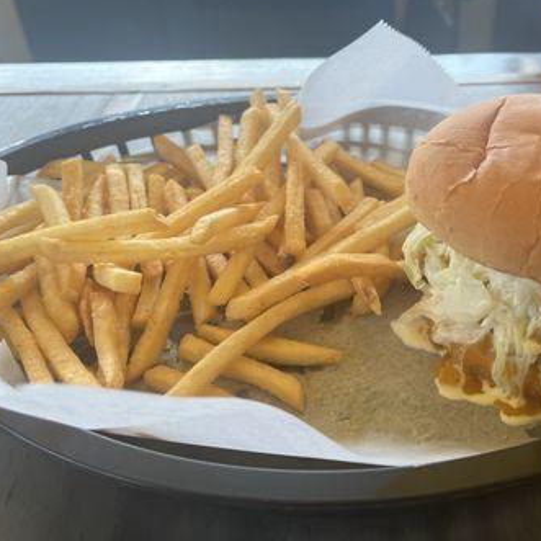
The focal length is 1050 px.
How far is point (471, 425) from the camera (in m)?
0.383
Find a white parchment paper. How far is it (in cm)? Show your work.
Location: (376, 79)
Endpoints: (301, 89), (443, 71)
Span in the image = sqrt((443 - 301)^2 + (89 - 71)^2) = 143 px
Real span ≈ 7.2 cm
Depth = focal length * real span / span in the image = 1050 * 7.2 / 143 = 52.9 cm
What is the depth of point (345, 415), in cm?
39.2
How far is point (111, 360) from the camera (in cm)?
37.1
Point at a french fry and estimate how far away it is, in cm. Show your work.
Location: (154, 245)
Endpoints: (43, 254), (275, 224)
Span in the image = sqrt((275 - 43)^2 + (254 - 224)^2) = 234 px
Real span ≈ 8.8 cm
Depth = focal length * real span / span in the image = 1050 * 8.8 / 234 = 39.5 cm
